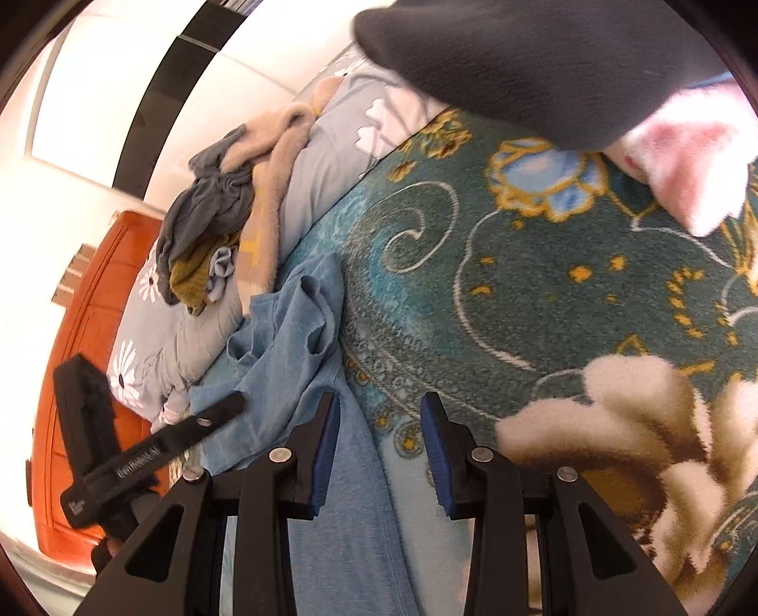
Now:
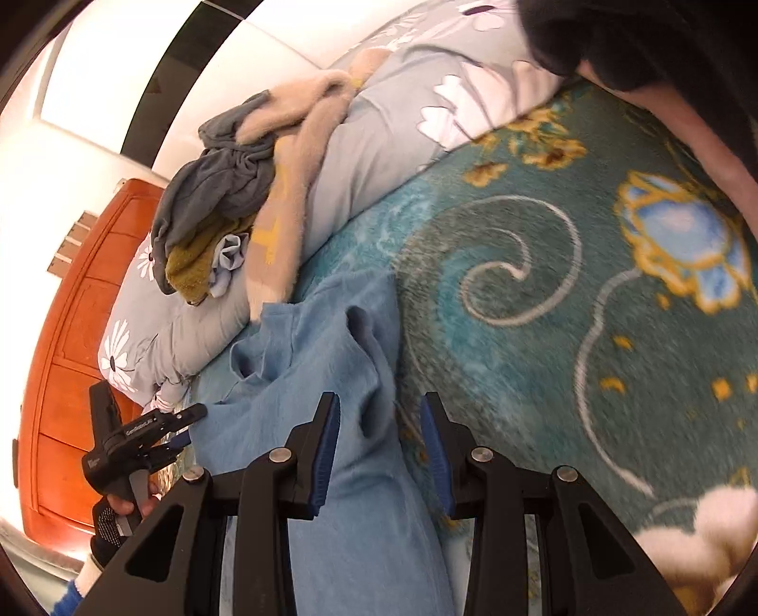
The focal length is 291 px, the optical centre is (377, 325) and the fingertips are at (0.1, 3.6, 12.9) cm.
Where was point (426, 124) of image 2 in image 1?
[361, 141]
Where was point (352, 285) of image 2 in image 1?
[311, 267]
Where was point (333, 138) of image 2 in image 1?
[297, 160]
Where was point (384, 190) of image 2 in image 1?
[336, 197]
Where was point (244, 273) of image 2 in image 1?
[235, 278]
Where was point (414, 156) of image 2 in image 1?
[355, 167]
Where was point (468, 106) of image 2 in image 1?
[390, 121]
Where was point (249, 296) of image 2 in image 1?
[240, 296]
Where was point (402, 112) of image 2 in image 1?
[344, 134]
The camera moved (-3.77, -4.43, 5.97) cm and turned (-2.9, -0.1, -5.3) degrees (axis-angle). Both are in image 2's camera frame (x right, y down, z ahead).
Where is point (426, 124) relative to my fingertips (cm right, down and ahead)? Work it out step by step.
In image 1: (361, 141)
Lens distortion: too large to triangulate
Depth ≈ 19.0 cm
Right of the camera ≈ 3.9 cm
Down from the camera ≈ -16.1 cm
Offset = (right, down, depth) − fingertips = (3.9, -16.1, 19.0) − (0.1, 3.6, 12.9) = (3.8, -19.7, 6.1) cm
Between the fingers? no
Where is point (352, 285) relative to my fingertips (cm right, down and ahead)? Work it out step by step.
In image 1: (311, 267)
Lens distortion: small
Without the rotation = (311, 267) rotated by (2.9, 0.1, 5.3) degrees = (317, 246)
Disparity in y = 246 − 285 = -39 px
Pixels from centre = 246 − 325 = -79 px
Depth = (focal length × move down − pixels from centre × move ahead) / disparity = (291 × (-4.43) − (-79) × 5.97) / (-39) = (-1289.13 − (-471.63)) / (-39) = -817.5 / (-39) = 21.0 cm
Right of the camera = (x − centre x) × depth / focal length = (352 − 377) × 21.0 / 291 = -1.8 cm
Down from the camera = (y − centre y) × depth / focal length = (285 − 325) × 21.0 / 291 = -2.9 cm
Offset = (right, down, depth) − fingertips = (-1.8, -2.9, 21.0) − (0.1, 3.6, 12.9) = (-1.9, -6.5, 8.1) cm
Between the fingers? no
